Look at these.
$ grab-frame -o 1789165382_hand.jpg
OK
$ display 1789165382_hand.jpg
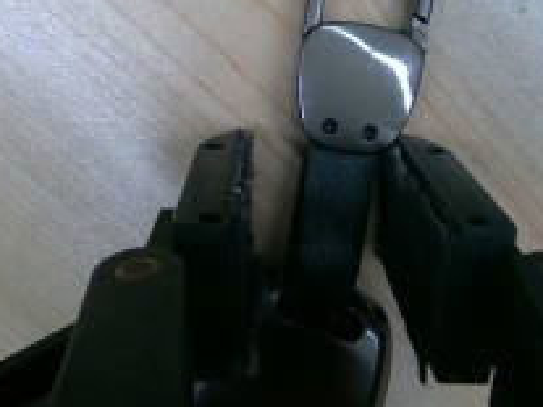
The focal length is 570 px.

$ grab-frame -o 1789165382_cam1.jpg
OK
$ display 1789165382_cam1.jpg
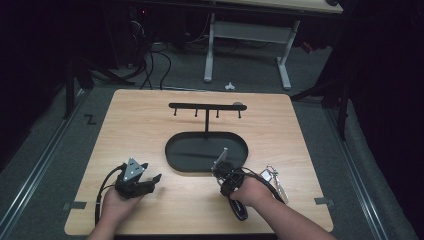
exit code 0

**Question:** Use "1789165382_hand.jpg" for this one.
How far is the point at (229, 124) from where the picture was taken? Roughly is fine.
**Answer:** Looks like 4 in.

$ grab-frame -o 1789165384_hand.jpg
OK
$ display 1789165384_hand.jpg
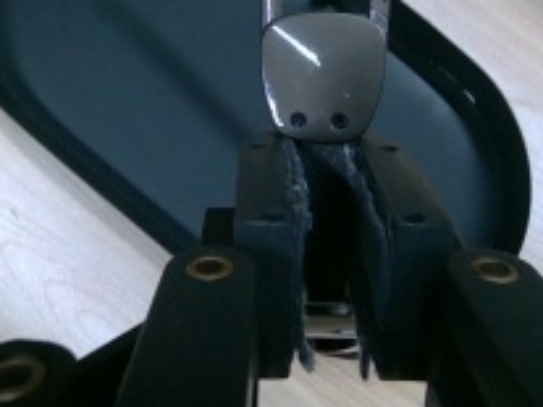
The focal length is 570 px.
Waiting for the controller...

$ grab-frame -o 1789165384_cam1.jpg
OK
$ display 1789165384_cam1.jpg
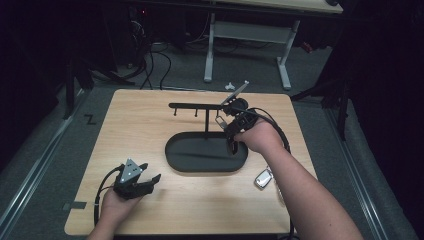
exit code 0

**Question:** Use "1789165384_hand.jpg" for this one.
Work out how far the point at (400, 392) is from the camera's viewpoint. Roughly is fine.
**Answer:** It's about 11 in away.

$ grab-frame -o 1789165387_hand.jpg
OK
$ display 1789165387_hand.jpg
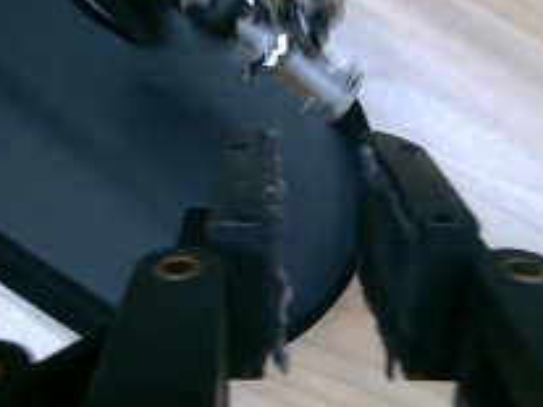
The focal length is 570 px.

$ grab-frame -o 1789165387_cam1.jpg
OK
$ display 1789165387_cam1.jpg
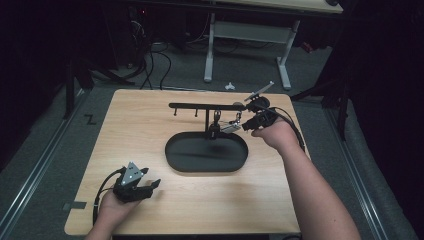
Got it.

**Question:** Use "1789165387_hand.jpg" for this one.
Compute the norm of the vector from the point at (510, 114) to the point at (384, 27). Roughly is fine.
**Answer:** Estimated: 3 in.

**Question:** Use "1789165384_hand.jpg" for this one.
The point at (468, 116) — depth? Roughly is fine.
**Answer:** I'd say 11 in.

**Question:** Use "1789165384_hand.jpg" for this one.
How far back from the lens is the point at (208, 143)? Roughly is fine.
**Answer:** Around 11 in.

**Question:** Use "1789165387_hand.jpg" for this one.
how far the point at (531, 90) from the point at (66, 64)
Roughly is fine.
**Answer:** Somewhere around 9 in.

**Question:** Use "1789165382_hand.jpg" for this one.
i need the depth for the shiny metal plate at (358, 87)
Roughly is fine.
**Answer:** The camera is 3 in from the shiny metal plate at (358, 87).

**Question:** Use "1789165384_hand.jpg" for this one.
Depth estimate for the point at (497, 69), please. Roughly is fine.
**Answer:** Approximately 11 in.

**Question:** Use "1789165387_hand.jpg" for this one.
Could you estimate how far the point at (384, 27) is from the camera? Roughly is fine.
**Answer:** It's roughly 11 in from the lens.

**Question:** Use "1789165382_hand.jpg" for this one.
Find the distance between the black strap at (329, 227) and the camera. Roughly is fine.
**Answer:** Depth: 4 in.

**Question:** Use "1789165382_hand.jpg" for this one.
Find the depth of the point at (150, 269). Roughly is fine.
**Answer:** The point at (150, 269) sits about 3 in away.

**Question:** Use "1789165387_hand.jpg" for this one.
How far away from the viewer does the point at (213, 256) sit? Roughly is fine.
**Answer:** It's 3 in away.

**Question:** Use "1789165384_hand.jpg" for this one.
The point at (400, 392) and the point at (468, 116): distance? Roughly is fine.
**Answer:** 5 in or so.

